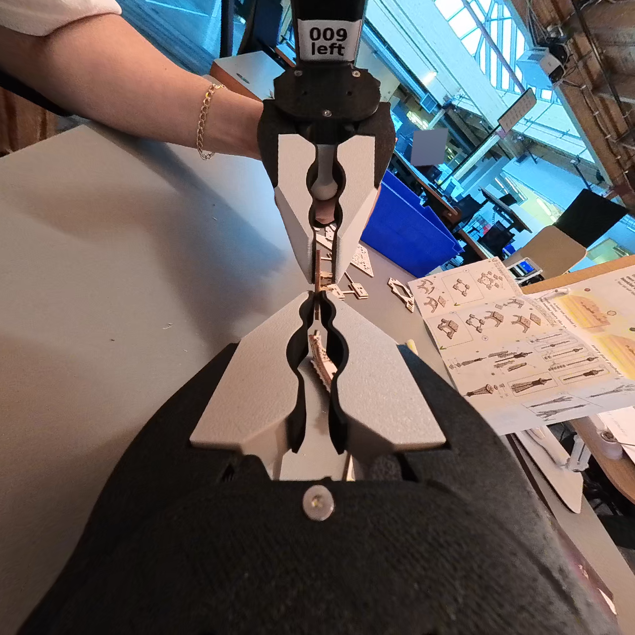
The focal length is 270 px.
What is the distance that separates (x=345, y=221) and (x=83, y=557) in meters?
0.16

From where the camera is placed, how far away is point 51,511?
0.10m

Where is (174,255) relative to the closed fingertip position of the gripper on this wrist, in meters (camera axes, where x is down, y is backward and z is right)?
(-0.036, -0.063, -0.116)

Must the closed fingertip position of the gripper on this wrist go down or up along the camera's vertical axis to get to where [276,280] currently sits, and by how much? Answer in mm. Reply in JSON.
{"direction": "up", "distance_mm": 24}

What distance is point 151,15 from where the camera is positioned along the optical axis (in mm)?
2918

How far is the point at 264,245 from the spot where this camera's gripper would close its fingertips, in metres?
0.18

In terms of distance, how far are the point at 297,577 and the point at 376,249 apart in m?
0.55

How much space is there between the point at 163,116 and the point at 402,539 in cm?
34.0

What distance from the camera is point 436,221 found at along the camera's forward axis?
63.9cm

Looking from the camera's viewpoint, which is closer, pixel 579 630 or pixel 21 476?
pixel 579 630

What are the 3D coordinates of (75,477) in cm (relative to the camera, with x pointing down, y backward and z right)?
(6.7, -11.1, -10.1)

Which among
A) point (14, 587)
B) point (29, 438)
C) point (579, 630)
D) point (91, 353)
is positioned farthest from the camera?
point (91, 353)

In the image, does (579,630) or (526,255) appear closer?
(579,630)

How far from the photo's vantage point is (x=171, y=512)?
0.05 m

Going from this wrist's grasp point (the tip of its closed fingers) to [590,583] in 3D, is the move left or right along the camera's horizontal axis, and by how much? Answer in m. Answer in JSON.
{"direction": "right", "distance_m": 0.258}

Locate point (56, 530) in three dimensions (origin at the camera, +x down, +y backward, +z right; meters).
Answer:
(0.080, -0.100, -0.098)

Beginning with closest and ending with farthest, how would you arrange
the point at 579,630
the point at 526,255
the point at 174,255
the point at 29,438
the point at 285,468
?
the point at 579,630, the point at 29,438, the point at 285,468, the point at 174,255, the point at 526,255

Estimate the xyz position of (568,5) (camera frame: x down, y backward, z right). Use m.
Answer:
(-4.350, -3.714, 3.501)

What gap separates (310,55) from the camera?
0.18 metres

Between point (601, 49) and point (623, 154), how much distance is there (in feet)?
6.56

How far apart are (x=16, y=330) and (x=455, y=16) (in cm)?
752.5

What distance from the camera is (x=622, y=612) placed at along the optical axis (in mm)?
287

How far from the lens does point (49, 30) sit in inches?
8.26

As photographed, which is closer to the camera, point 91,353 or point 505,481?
point 505,481

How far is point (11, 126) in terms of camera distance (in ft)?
2.11

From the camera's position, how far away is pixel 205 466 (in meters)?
0.06

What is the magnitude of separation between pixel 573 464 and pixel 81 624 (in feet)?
1.81
